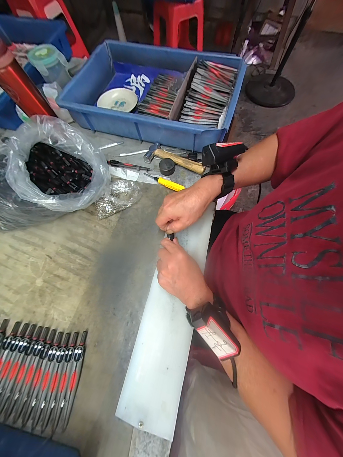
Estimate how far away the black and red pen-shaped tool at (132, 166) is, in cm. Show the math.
Opposite edges: (107, 162), (152, 169)
Physical size parallel to the image plane ≈ 12.0 cm
Apparent size = √((152 - 107)² + (169 - 162)²) = 46 px
Focal length ≈ 150 px
Depth = focal length · physical size / apparent size = 150 · 12.0 / 46 = 39.1 cm
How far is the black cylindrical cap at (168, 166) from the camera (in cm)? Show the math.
Opposite edges: (167, 158), (167, 176)
Physical size parallel to the image plane ≈ 4.5 cm
Apparent size = 176 - 158 = 18 px
Depth = focal length · physical size / apparent size = 150 · 4.5 / 18 = 37.5 cm
